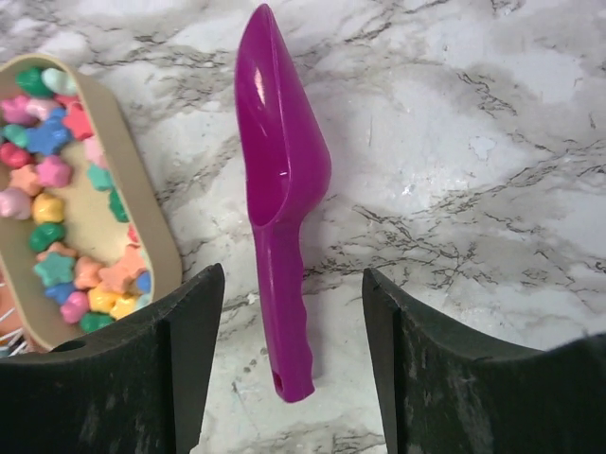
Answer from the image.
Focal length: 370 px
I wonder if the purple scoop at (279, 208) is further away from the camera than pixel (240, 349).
No.
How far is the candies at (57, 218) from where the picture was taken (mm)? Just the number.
265
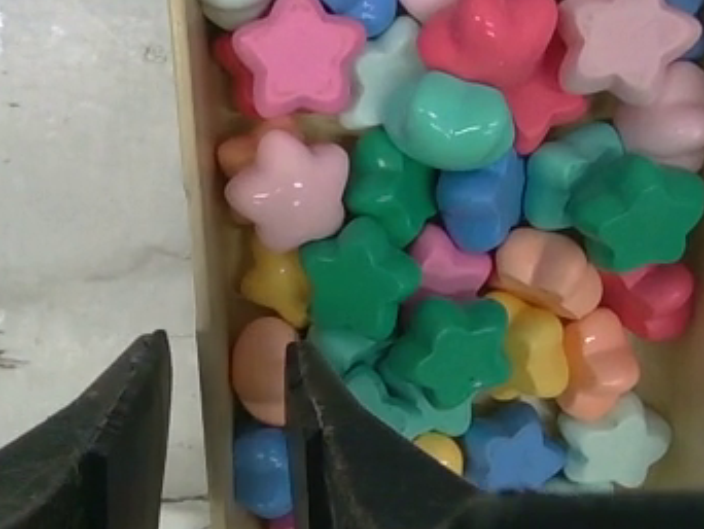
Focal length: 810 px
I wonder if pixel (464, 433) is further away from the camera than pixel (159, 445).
Yes.
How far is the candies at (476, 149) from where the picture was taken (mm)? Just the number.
147
